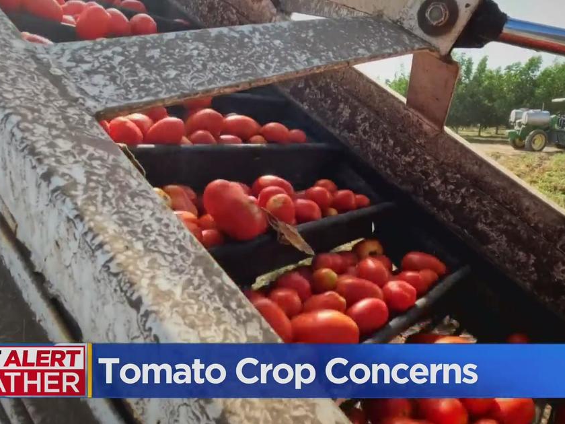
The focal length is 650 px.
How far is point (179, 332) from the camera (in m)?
0.734
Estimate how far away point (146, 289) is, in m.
0.752
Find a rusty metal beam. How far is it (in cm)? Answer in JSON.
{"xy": [222, 60], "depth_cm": 107.1}
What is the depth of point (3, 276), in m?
0.955
